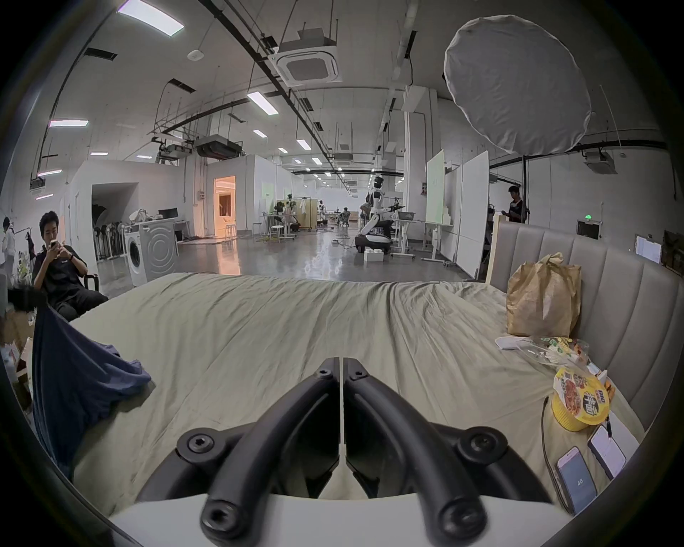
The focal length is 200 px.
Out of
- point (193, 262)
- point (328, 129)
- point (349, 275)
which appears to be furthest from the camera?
point (328, 129)

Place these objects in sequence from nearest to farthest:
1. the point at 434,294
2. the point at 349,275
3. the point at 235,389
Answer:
the point at 235,389 → the point at 434,294 → the point at 349,275

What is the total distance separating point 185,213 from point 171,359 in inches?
307.25

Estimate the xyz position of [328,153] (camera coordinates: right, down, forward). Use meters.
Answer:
(-0.525, -4.647, 6.931)

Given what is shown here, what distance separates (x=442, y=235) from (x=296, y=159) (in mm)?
6096

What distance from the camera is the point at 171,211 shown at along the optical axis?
16.830 ft

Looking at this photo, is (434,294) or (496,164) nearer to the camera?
(434,294)

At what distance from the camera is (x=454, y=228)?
323.4cm

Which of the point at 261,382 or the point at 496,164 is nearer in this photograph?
the point at 261,382

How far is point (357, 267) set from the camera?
3176 mm

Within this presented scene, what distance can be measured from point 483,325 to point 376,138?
25.697 ft

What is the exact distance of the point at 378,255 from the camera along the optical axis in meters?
3.422

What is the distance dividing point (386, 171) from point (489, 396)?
7449mm

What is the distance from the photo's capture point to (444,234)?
3719mm

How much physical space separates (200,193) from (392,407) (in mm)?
8406

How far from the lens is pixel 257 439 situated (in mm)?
46

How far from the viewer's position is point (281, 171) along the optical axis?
6864 millimetres

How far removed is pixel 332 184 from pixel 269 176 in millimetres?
2493

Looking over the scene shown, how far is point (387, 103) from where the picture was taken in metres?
4.649

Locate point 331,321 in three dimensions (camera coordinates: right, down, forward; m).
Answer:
(-0.033, 0.145, 0.606)

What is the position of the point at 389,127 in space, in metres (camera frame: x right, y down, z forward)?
(1.636, -5.028, 5.660)

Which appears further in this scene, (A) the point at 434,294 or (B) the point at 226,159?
(B) the point at 226,159

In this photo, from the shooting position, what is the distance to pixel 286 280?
3.153 ft
